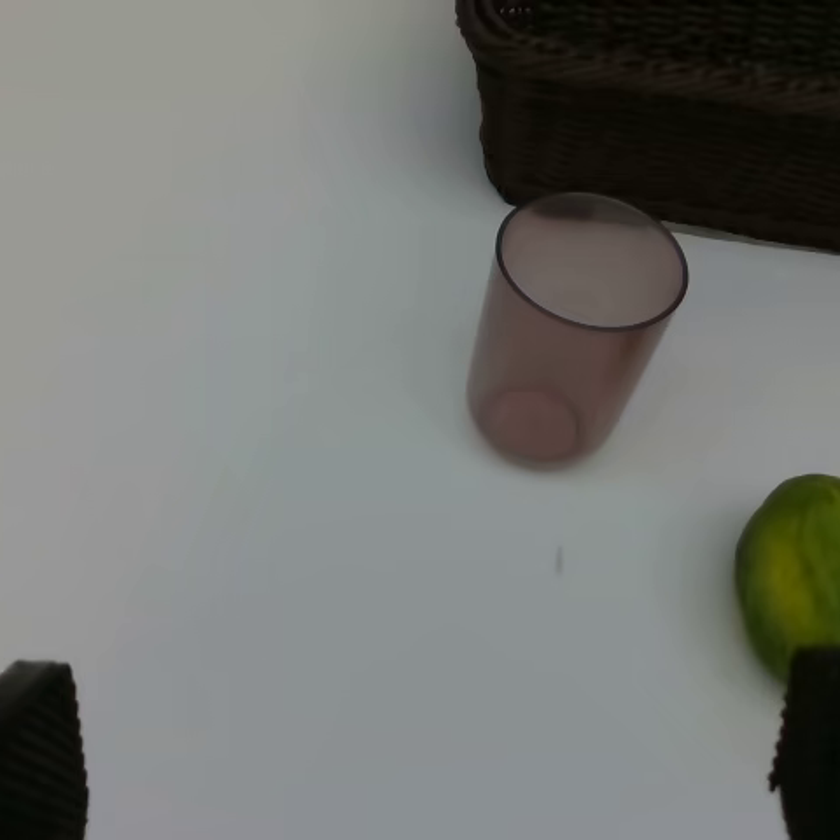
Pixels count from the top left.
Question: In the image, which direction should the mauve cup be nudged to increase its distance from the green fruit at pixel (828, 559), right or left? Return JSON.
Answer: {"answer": "left"}

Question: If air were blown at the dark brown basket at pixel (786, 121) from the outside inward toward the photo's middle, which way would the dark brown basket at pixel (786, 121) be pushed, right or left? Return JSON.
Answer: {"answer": "left"}

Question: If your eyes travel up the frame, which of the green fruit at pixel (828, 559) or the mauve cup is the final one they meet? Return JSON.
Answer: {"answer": "the mauve cup"}

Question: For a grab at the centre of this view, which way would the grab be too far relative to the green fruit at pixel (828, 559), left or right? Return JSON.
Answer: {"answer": "left"}

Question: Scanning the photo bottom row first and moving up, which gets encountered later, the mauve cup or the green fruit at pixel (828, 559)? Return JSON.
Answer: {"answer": "the mauve cup"}

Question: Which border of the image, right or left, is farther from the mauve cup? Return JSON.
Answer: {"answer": "left"}

